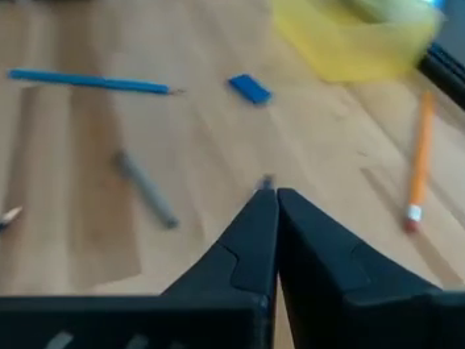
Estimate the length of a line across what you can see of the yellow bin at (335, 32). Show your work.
True size: about 19.0 cm
Edges: (273, 19), (441, 19)
Size in pixels = 441 - 273 = 168 px
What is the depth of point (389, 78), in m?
0.456
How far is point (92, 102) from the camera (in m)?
0.398
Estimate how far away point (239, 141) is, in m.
0.365
